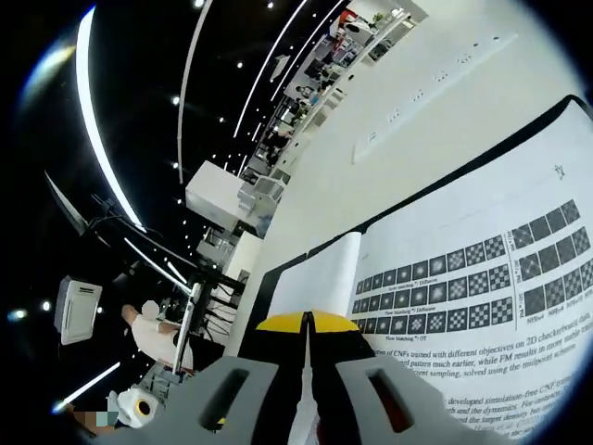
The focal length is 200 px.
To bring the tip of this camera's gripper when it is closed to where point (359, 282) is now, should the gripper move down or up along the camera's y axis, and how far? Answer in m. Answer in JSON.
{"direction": "up", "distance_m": 0.031}

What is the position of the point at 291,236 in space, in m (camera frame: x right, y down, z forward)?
(-0.021, 0.017, 0.323)

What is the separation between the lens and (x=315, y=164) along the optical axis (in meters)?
0.440

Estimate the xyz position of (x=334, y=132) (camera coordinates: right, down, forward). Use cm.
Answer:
(7.6, -23.2, 43.7)

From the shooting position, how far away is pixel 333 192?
0.810ft

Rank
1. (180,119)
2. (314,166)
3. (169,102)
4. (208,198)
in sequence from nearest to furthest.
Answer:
(314,166)
(169,102)
(180,119)
(208,198)

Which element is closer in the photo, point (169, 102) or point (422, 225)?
point (422, 225)

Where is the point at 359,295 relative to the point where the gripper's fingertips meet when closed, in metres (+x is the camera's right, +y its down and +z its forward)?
(0.025, -0.025, -0.029)

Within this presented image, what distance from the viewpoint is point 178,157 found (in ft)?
10.441

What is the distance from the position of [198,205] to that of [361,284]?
4.927 metres

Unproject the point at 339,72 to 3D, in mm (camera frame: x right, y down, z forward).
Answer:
(546, -2373, 2298)

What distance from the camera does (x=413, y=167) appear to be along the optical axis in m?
0.121

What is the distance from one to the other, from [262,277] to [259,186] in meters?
3.103

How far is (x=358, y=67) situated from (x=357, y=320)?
2.177m

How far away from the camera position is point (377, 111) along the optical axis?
0.241 metres

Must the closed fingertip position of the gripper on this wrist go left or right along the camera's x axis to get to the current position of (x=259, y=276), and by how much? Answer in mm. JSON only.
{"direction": "left", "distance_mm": 98}

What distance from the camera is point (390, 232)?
0.097m

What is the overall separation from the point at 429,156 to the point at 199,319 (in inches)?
26.52

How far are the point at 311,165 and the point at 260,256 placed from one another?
27.0 cm

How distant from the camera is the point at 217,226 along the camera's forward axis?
4665mm

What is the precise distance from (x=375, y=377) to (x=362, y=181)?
17.3 cm

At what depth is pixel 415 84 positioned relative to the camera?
16.6cm

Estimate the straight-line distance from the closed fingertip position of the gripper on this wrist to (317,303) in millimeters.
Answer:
12

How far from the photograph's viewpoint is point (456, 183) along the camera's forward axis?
0.230 ft

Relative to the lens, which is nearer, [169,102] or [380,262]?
[380,262]

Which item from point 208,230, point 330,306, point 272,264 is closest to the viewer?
point 330,306
